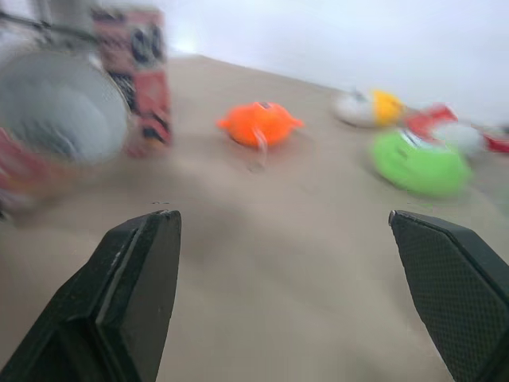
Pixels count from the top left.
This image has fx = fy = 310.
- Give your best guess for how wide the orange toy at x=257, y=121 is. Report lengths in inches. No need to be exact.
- 2 inches
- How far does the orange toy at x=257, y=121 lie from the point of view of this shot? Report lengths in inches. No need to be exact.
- 15 inches
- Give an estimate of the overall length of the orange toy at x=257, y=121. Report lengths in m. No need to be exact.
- 0.11 meters
